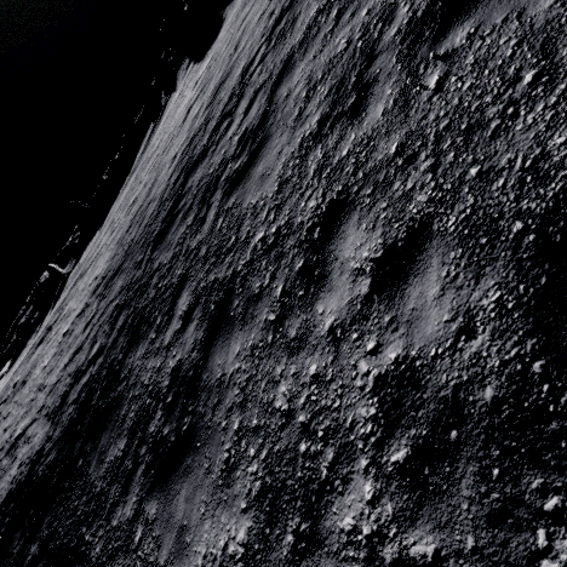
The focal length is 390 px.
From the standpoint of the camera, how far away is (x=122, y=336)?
920cm

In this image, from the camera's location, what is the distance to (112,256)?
52.4ft

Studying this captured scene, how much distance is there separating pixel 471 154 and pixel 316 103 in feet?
9.25

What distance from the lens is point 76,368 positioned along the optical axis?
485 inches

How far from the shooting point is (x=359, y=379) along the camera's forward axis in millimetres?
2667

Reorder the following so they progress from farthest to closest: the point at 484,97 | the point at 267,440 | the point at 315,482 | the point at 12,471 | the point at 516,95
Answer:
the point at 12,471, the point at 267,440, the point at 315,482, the point at 484,97, the point at 516,95

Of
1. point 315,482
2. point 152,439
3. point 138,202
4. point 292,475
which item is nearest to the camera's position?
point 315,482

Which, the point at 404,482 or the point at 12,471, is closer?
the point at 404,482

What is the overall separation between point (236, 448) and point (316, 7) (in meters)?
6.45

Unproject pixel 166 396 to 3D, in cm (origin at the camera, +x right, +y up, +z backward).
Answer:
(-159, -154, -581)

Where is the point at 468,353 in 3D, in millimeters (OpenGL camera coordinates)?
(988, -363, -2016)

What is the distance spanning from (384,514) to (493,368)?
1025mm

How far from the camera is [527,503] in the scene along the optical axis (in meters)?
1.62

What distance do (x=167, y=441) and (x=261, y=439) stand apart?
2.26 m

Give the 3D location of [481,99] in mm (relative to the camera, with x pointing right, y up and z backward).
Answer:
(1322, 1226, -2350)

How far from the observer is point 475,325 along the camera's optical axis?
6.61ft

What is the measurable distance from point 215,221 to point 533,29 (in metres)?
5.19

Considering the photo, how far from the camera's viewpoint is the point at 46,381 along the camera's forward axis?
16195mm

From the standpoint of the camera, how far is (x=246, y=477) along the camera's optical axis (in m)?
3.53

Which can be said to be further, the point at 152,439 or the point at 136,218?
the point at 136,218

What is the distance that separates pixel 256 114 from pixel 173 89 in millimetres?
32888

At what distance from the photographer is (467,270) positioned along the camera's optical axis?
2.14 metres

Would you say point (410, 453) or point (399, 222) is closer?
point (410, 453)
